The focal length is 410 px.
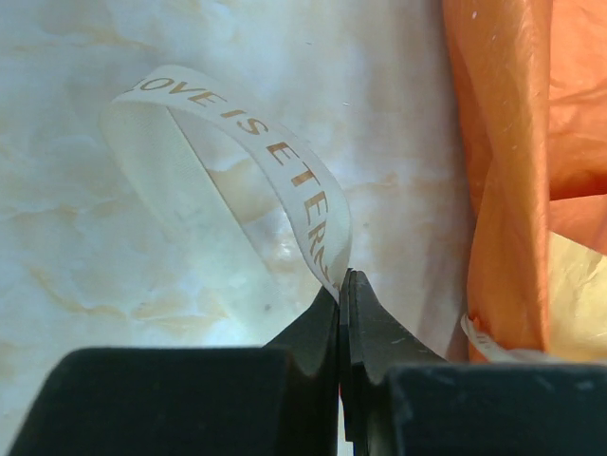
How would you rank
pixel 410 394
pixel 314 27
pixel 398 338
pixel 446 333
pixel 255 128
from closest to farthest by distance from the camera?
pixel 410 394 → pixel 398 338 → pixel 255 128 → pixel 314 27 → pixel 446 333

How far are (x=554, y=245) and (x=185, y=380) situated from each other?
0.165 m

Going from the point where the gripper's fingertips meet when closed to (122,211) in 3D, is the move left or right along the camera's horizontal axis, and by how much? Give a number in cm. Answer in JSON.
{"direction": "left", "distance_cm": 8.0}

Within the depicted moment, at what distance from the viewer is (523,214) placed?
14.9 cm

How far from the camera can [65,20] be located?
5.30 inches

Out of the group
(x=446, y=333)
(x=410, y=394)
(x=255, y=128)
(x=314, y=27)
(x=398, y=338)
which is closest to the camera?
(x=410, y=394)

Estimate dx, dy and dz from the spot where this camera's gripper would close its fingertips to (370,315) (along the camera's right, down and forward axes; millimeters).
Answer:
(0, 2, -49)

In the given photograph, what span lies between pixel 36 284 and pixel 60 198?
31 mm

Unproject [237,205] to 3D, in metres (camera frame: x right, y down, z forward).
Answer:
(-0.026, -0.009, 0.169)

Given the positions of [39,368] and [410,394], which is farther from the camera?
[39,368]

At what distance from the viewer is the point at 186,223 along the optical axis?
0.164m

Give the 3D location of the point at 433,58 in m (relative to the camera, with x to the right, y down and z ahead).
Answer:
(0.062, -0.080, 0.187)

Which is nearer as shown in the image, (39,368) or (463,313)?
(39,368)

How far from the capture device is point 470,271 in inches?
7.90

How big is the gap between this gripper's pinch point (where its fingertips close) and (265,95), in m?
0.079

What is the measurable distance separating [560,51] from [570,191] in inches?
2.89

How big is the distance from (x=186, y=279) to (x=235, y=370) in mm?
141

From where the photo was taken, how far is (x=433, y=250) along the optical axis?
0.216 metres

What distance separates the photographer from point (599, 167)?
0.646 feet

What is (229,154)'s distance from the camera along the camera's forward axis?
0.163 m

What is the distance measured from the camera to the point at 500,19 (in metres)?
0.134

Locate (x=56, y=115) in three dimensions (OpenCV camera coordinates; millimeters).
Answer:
(-79, -36, 140)

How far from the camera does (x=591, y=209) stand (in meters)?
0.199

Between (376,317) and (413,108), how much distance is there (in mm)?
125

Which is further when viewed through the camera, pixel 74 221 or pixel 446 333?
pixel 446 333

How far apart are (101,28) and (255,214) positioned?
0.268ft

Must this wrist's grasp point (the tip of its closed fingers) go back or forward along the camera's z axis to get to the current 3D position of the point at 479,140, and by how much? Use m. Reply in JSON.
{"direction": "forward", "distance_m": 0.032}
